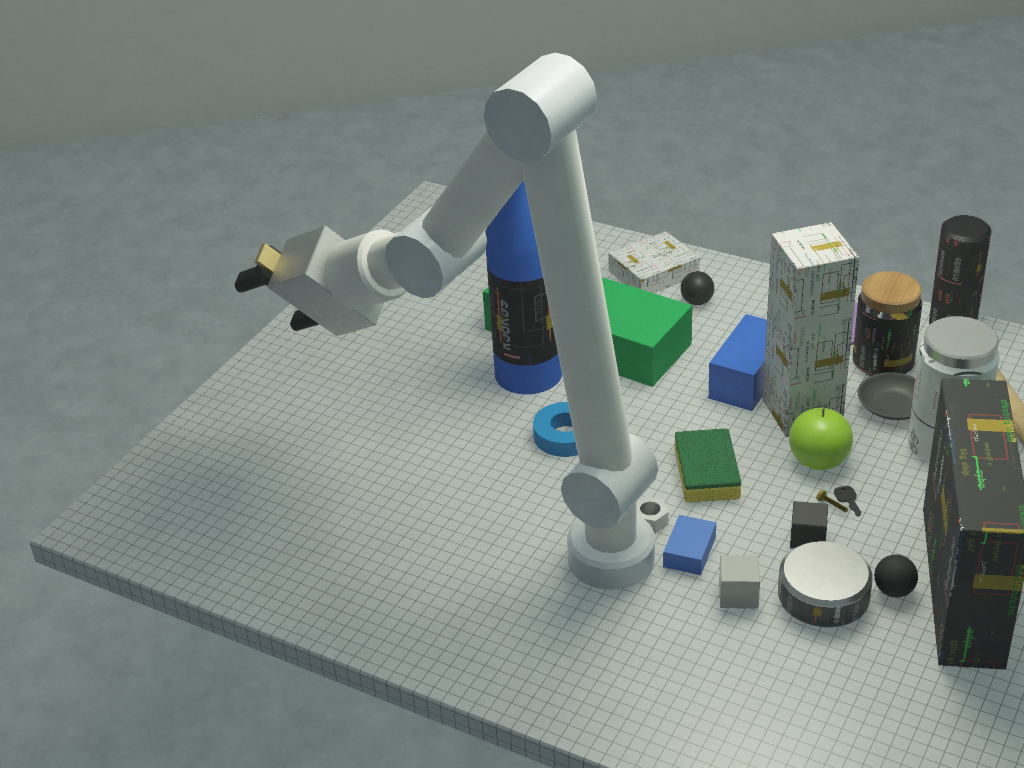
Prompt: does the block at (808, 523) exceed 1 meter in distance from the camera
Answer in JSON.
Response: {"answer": true}

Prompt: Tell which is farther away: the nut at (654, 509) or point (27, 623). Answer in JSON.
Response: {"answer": "point (27, 623)"}

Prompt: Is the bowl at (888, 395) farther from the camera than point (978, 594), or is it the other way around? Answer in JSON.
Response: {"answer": "bowl at (888, 395)"}

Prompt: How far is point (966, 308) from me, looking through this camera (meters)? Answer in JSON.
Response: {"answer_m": 1.78}

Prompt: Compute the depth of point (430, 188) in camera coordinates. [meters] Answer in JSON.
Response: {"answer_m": 2.13}

